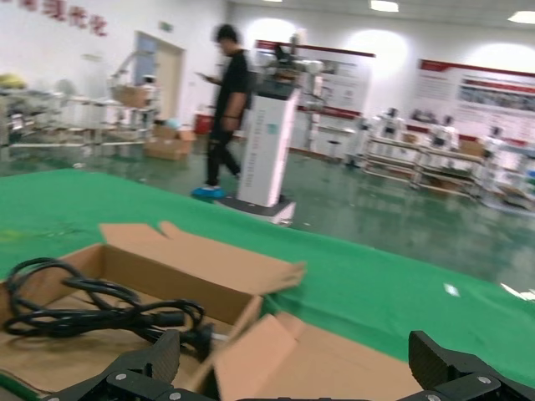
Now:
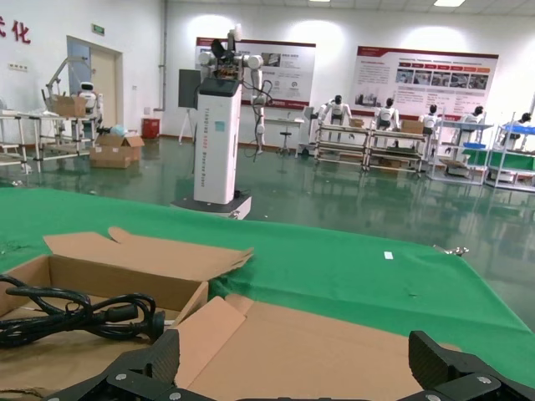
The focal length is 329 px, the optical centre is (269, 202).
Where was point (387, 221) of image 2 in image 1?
[433, 245]
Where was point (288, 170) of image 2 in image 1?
[333, 180]
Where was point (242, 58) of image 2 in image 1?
[302, 62]
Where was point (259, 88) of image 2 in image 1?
[315, 94]
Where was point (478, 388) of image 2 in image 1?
on the gripper
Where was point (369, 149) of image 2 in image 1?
[420, 167]
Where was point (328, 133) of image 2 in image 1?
[378, 146]
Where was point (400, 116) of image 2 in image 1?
[458, 136]
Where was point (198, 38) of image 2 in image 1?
[258, 41]
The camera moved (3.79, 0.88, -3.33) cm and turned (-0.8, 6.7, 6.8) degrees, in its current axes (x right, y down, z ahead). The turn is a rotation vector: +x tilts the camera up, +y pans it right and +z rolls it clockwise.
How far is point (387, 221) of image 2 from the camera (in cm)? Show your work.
In image 1: (433, 245)
Lens distortion: small
With the camera's turn undone = (433, 245) rotated by (0.8, -6.7, -6.8) degrees = (391, 222)
Shift in x = 391 − 387 = 4 px, too small to triangulate
Depth ≈ 348.8 cm
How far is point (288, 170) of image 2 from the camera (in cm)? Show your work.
In image 1: (333, 180)
Lens distortion: small
With the camera's turn undone = (333, 180) rotated by (0.8, -6.7, -6.8) degrees = (291, 171)
Shift in x = 291 − 288 = 3 px, too small to triangulate
Depth ≈ 537.9 cm
